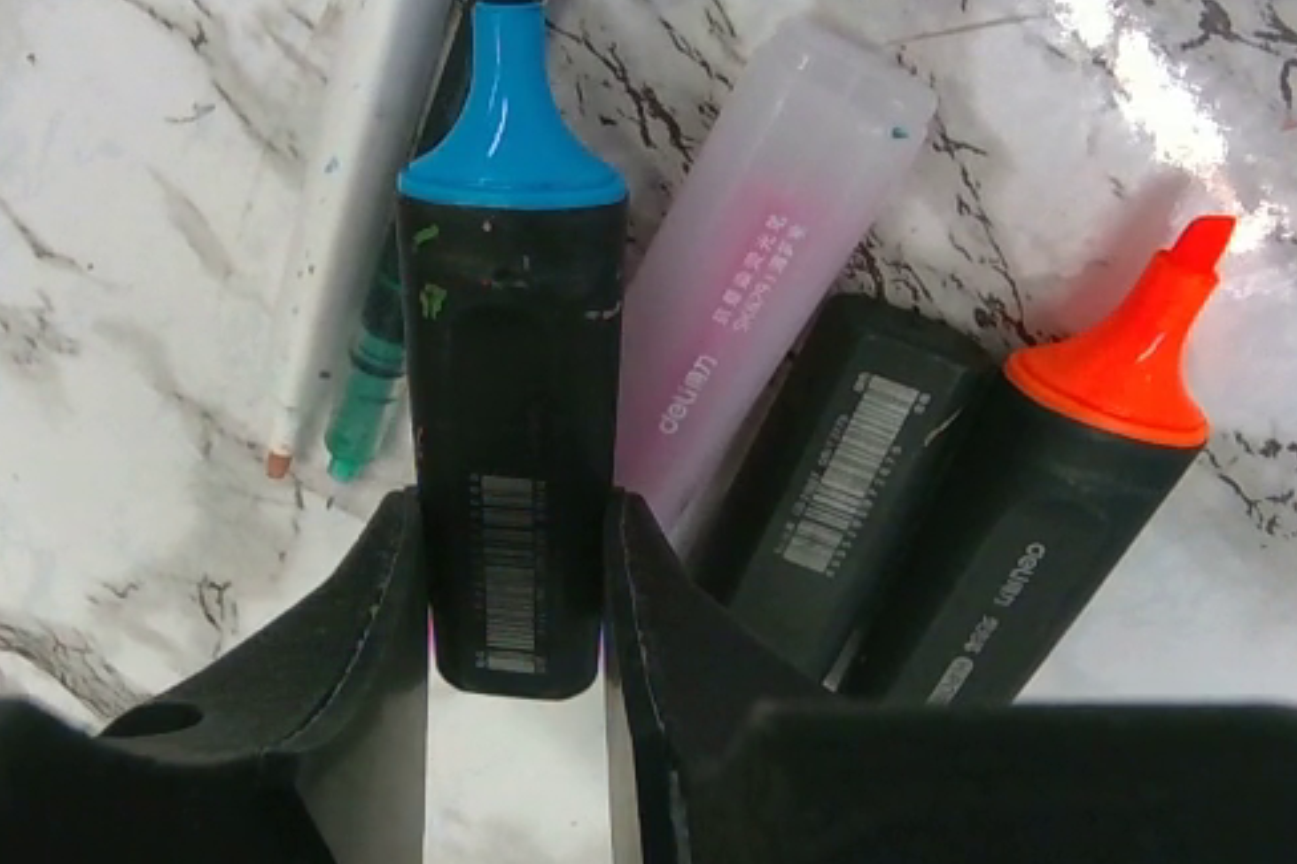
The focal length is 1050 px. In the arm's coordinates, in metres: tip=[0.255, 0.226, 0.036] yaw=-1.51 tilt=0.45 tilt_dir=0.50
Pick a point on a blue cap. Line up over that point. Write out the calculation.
Blue cap: at (511, 155)
Where the gripper would land: (525, 518)
Offset right in the image: about 0.002 m
Offset up in the image: about 0.054 m
Image right, in the arm's axes = (cos(yaw), sin(yaw)) = (cos(-1.51), sin(-1.51)) = (0.061, -0.998)
Image up, in the arm's axes = (-sin(yaw), cos(yaw)) = (0.998, 0.061)
Move = offset right * image right + offset up * image up = 0.002 * (0.061, -0.998) + 0.054 * (0.998, 0.061) = (0.054, 0.001) m
Goal = tip + move = (0.255, 0.226) + (0.054, 0.001) = (0.309, 0.227) m
Distance to move = sqrt(0.054^2 + 0.001^2) = 0.054 m
Lined up before moving (within 0.02 m)? 0.054 >= 0.02, so no
